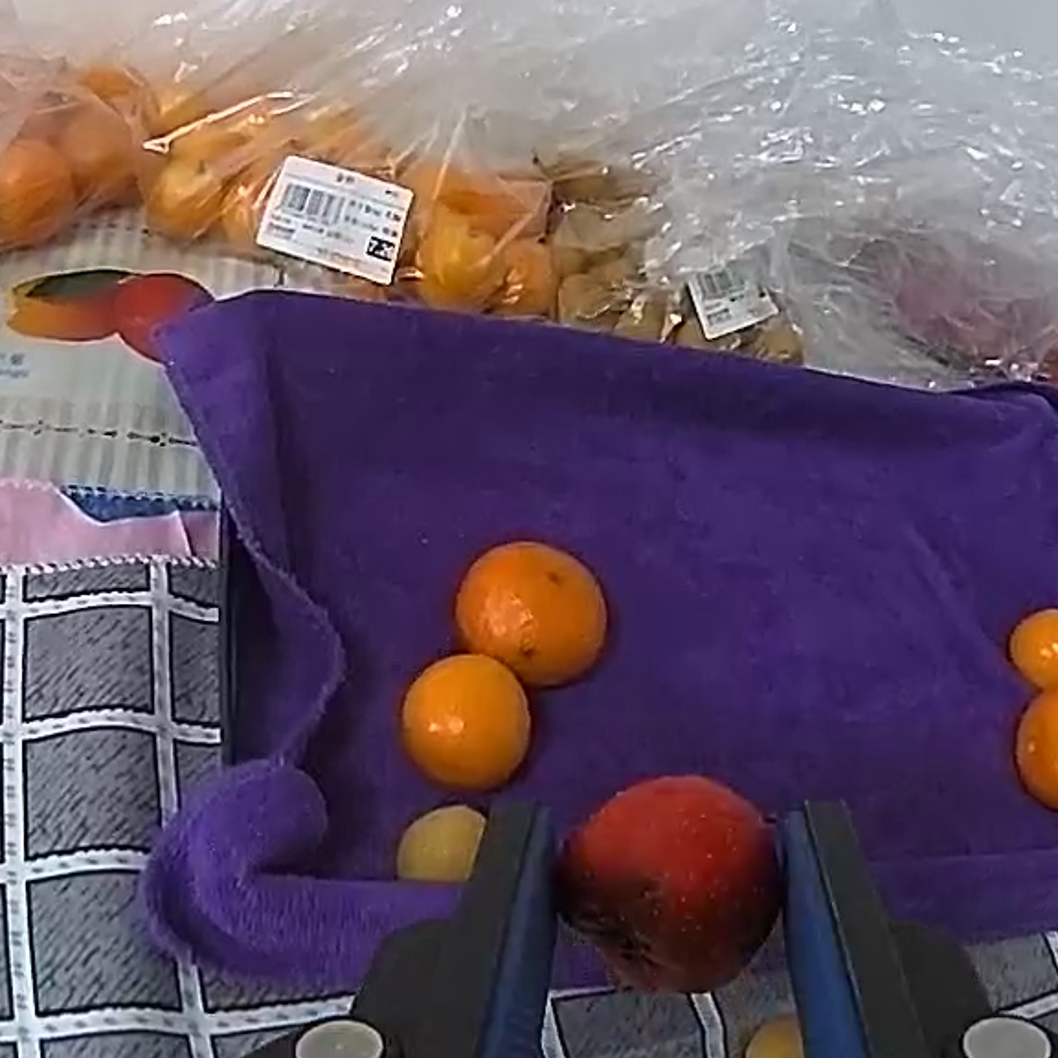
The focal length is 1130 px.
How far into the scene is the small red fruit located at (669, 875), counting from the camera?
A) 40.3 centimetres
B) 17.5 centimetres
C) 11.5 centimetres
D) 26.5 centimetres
C
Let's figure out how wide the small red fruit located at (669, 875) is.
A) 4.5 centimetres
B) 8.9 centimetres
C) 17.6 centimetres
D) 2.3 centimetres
D
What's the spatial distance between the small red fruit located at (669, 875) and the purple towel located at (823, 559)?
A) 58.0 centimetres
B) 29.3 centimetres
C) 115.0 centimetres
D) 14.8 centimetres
B
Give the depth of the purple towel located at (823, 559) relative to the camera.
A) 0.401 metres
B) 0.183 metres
A
